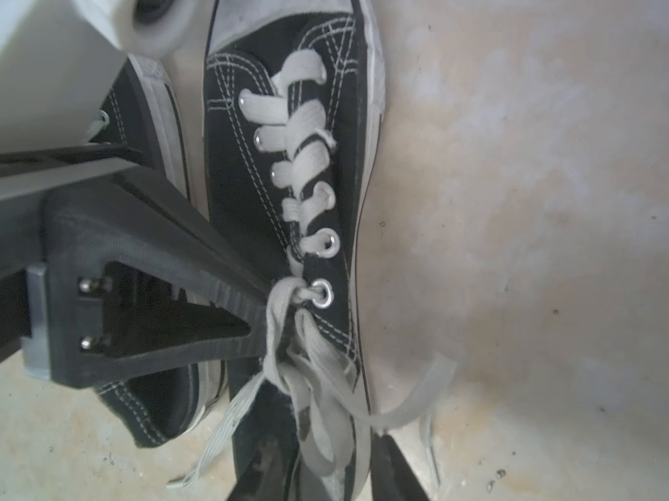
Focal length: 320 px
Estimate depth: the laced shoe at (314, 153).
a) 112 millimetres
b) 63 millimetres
a)
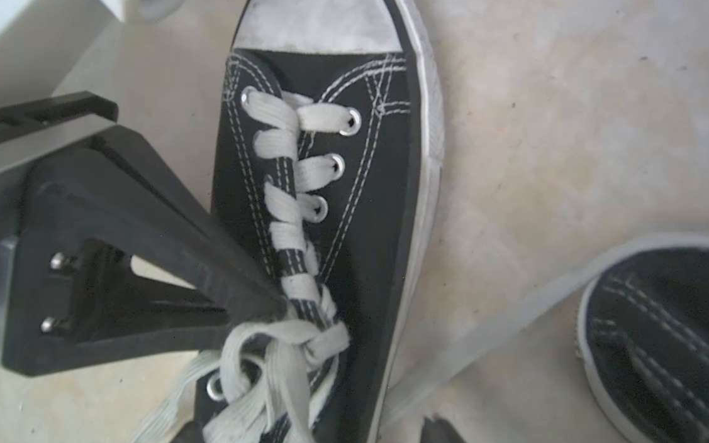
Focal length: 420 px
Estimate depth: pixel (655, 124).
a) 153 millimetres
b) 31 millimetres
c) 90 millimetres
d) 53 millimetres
a)
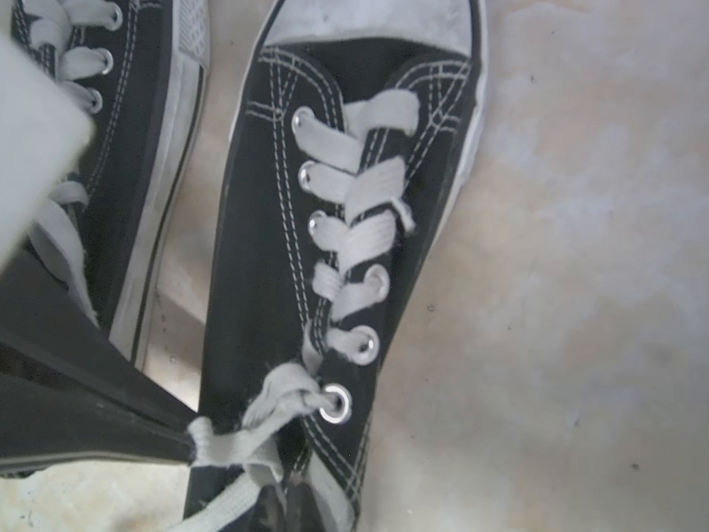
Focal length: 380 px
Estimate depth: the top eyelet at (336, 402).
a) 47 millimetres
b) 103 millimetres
b)
